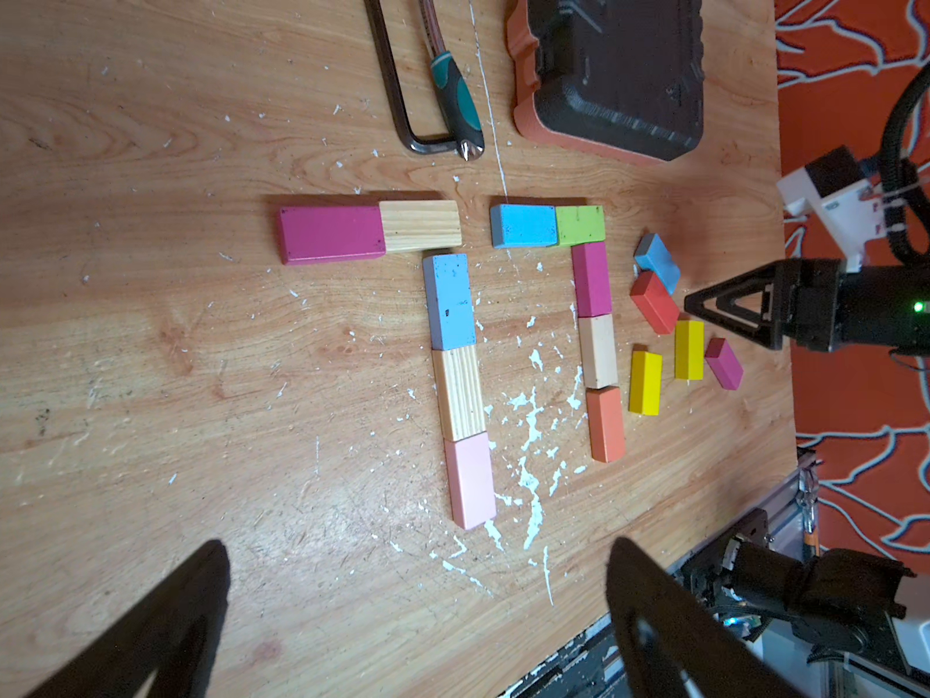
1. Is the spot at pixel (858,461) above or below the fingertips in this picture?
above
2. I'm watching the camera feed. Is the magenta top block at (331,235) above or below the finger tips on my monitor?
above
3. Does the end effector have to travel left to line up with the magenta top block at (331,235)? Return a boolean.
true
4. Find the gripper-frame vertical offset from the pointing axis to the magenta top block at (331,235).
up: 0.036 m
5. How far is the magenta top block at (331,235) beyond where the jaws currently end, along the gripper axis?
0.164 m
